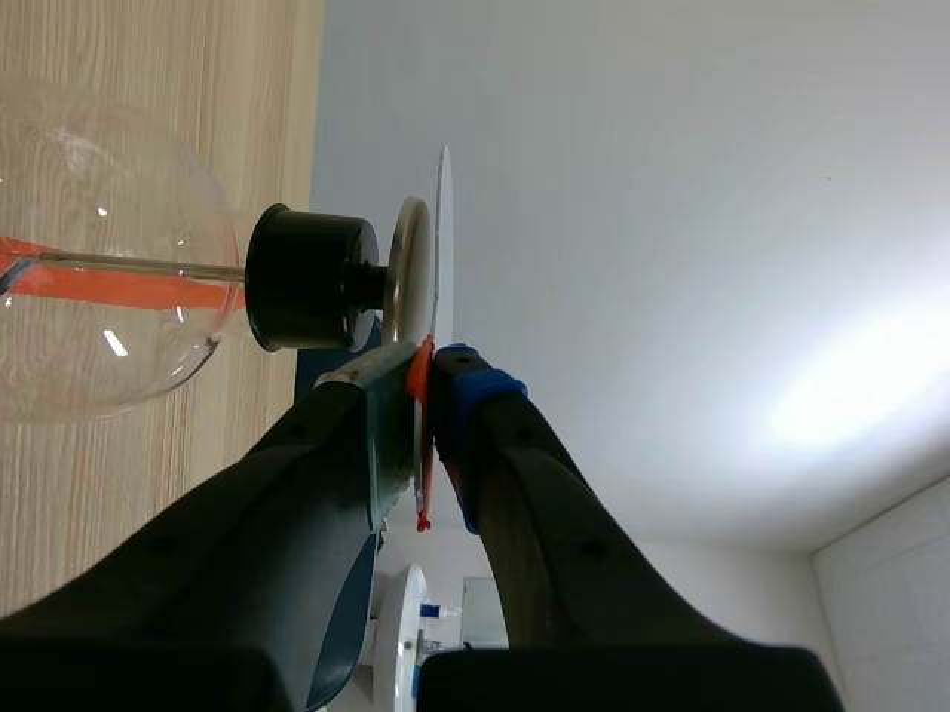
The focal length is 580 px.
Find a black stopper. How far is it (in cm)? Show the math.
Location: (315, 282)
Edges: (315, 214), (315, 347)
Apparent size = 347 − 214 = 133 px
Real size ≈ 3.4 cm
Depth = focal length × real size / apparent size = 580 × 3.4 / 133 = 14.8 cm
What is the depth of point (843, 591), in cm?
248.7
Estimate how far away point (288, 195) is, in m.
0.47
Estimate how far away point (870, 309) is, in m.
1.40
